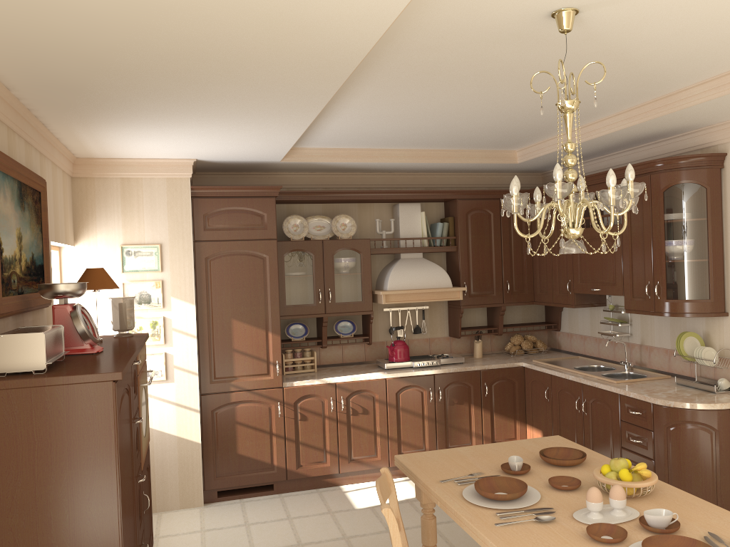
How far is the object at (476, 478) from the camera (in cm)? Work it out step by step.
Edges: (454, 481), (500, 475)
Physical size: about 19.6 cm
Size in pixels = sqrt((500 - 454)^2 + (481 - 475)^2) = 46 px
Focal length: about 630 px
Depth = focal length * physical size / size in pixels = 630 * 19.6 / 46 = 268.4 cm
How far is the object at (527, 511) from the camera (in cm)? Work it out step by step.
Edges: (497, 514), (552, 509)
Physical size: about 20.2 cm
Size in pixels = sqrt((552 - 497)^2 + (514 - 509)^2) = 55 px
Depth = focal length * physical size / size in pixels = 630 * 20.2 / 55 = 231.4 cm
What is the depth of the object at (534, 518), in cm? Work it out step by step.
Edges: (495, 523), (555, 518)
Physical size: about 21.1 cm
Size in pixels = sqrt((555 - 495)^2 + (523 - 518)^2) = 60 px
Depth = focal length * physical size / size in pixels = 630 * 21.1 / 60 = 221.6 cm
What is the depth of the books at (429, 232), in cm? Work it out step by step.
Edges: (426, 213), (432, 246)
Physical size: about 29.6 cm
Size in pixels = sqrt((432 - 426)^2 + (246 - 213)^2) = 34 px
Depth = focal length * physical size / size in pixels = 630 * 29.6 / 34 = 548.5 cm
